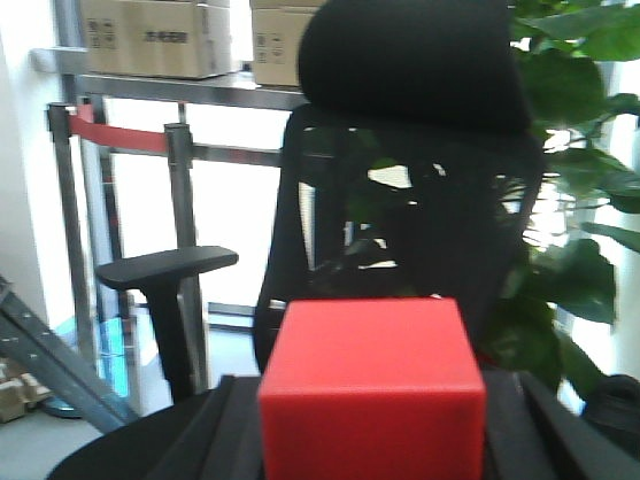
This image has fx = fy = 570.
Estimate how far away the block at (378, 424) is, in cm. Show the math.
True span ≈ 3.5 cm
Edge pixels: (261, 424), (484, 424)
Apparent span = 484 - 261 = 223 px
Depth = focal length * true span / apparent span = 570 * 3.5 / 223 = 8.9 cm
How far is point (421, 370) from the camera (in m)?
0.097
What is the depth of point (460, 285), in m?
0.888
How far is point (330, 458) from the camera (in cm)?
8.5
